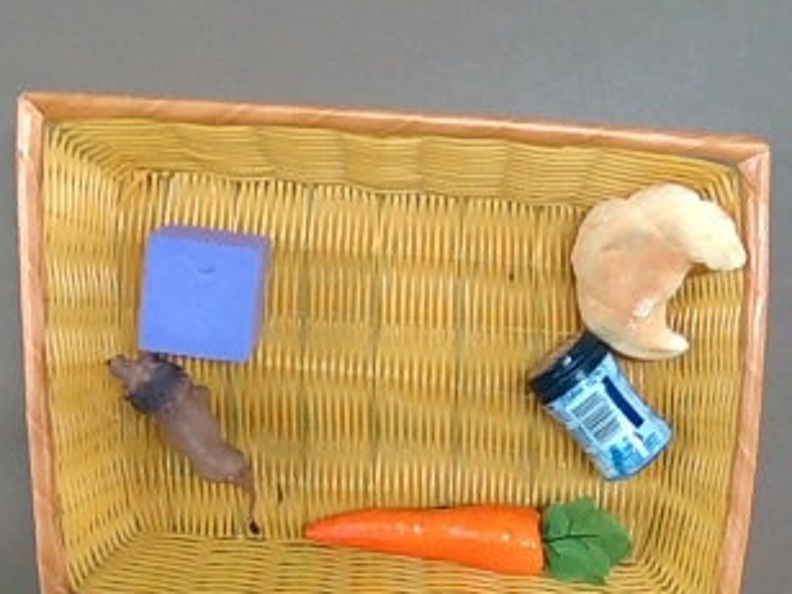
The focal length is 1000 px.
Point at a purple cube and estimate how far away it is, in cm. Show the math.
Position in the image: (201, 276)
Opposite edges: (197, 355), (209, 230)
Span in the image = √((209 - 197)² + (355 - 230)²) = 126 px
True span ≈ 6.7 cm
Distance = focal length · true span / span in the image = 1000 · 6.7 / 126 = 53.2 cm
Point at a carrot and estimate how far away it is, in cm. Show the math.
Position in the image: (572, 541)
Opposite edges: (326, 517), (629, 544)
Span in the image = √((629 - 326)² + (544 - 517)²) = 304 px
True span ≈ 17.9 cm
Distance = focal length · true span / span in the image = 1000 · 17.9 / 304 = 58.9 cm
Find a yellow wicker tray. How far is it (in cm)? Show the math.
Position in the image: (425, 227)
Opposite edges: (28, 356), (759, 399)
Span in the image = √((759 - 28)² + (399 - 356)²) = 732 px
True span ≈ 39.2 cm
Distance = focal length · true span / span in the image = 1000 · 39.2 / 732 = 53.6 cm
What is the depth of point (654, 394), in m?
0.592
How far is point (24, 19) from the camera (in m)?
0.562
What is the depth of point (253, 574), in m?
0.582
